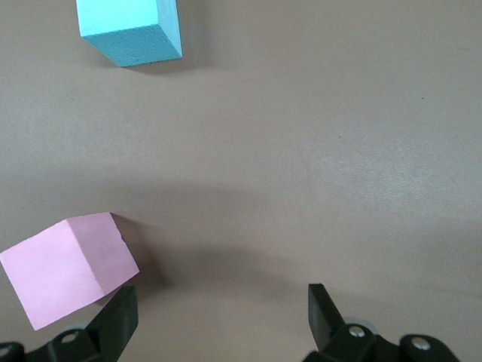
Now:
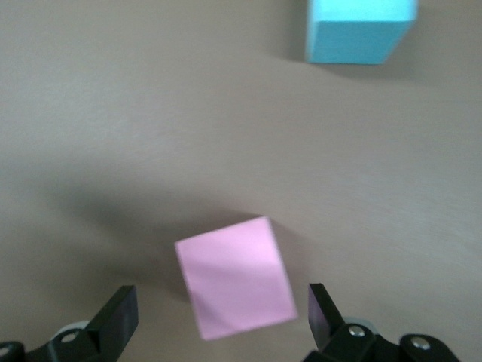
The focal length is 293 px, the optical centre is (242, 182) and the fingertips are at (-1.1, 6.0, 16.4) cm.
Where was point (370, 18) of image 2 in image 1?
[124, 26]
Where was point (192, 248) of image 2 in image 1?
[12, 256]
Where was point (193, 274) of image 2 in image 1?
[16, 277]
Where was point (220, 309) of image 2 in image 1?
[43, 301]
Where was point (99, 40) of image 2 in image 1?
out of view
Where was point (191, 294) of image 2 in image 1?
[17, 294]
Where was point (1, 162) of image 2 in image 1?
out of view
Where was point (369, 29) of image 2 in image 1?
[134, 35]
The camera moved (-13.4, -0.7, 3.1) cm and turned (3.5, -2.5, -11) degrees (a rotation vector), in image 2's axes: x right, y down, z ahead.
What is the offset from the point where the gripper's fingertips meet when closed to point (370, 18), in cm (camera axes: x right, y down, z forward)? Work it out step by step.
Same point in image 1: (124, 26)
Lens distortion: small
Corrected for the turn = (124, 26) rotated by (-3.5, 2.5, 11) degrees = (171, 33)
Parallax in x = 171 - 370 = -199 px
Pixels from centre = 171 - 242 = -71 px
Depth = (focal length × move right - pixels from centre × move ahead) / parallax = (293 × (-13.4) - (-71) × 3.1) / (-199) = (-3926.2 - (-220.1)) / (-199) = -3706.1 / (-199) = 18.6 cm
Right of the camera = (x - centre x) × depth / focal length = (370 - 242) × 18.6 / 293 = 8.1 cm
Down from the camera = (y - centre y) × depth / focal length = (18 - 182) × 18.6 / 293 = -10.4 cm
From the fingertips = (right, down, depth) - fingertips = (8.1, -10.4, 18.6) - (-1.1, 6.0, 16.4) = (9.2, -16.4, 2.2) cm
Would closing now pinch that exact spot? no
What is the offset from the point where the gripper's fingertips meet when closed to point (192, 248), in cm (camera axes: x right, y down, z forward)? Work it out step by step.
Same point in image 1: (12, 256)
Lens distortion: small
Corrected for the turn = (12, 256) rotated by (-3.5, 2.5, 11) degrees = (18, 229)
Parallax in x = 18 - 192 = -174 px
Pixels from centre = 18 - 242 = -224 px
Depth = (focal length × move right - pixels from centre × move ahead) / parallax = (293 × (-13.4) - (-224) × 3.1) / (-174) = (-3926.2 - (-694.4)) / (-174) = -3231.8 / (-174) = 18.6 cm
Right of the camera = (x - centre x) × depth / focal length = (192 - 242) × 18.6 / 293 = -3.2 cm
Down from the camera = (y - centre y) × depth / focal length = (248 - 182) × 18.6 / 293 = 4.2 cm
From the fingertips = (right, down, depth) - fingertips = (-3.2, 4.2, 18.6) - (-1.1, 6.0, 16.4) = (-2.1, -1.8, 2.2) cm
Would closing now pinch that exact spot? no
